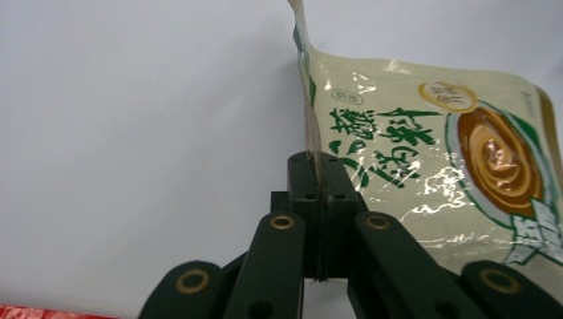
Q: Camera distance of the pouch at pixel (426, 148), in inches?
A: 5.2 in.
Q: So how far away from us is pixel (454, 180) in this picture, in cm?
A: 12.0 cm.
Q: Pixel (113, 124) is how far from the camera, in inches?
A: 6.1 in.
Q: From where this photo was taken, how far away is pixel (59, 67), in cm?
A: 17.3 cm.
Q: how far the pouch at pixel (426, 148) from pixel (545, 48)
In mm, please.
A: 127 mm.
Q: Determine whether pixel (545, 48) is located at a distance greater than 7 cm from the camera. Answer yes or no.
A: Yes.
